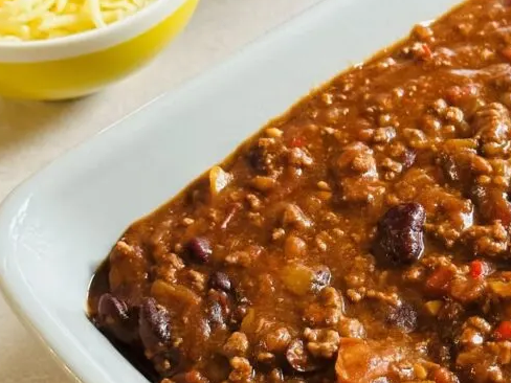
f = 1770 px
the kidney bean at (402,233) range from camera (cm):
42
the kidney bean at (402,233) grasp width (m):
0.01
